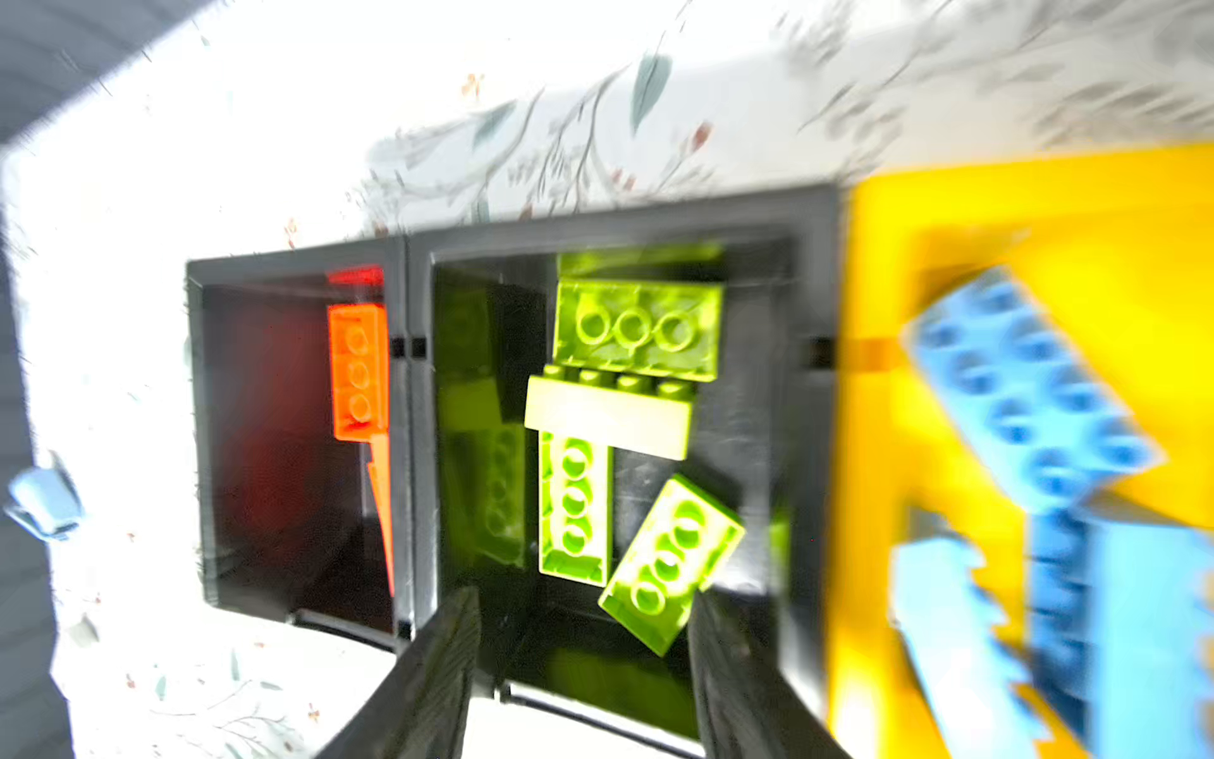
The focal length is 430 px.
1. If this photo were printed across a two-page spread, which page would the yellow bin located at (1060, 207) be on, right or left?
right
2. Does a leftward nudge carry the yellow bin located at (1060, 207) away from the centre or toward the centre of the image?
toward the centre
